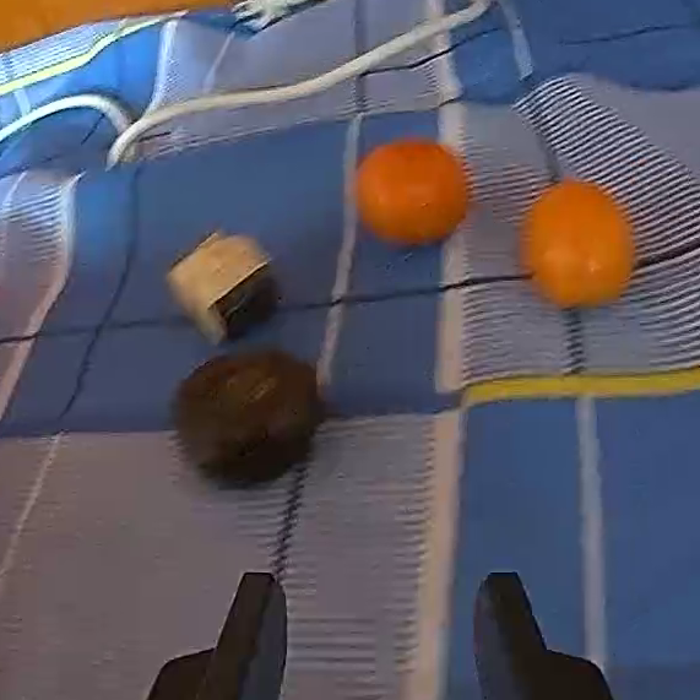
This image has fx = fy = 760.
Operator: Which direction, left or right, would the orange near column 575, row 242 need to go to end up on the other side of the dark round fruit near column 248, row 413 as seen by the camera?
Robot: left
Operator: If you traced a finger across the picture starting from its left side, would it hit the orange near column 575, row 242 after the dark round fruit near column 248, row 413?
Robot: yes
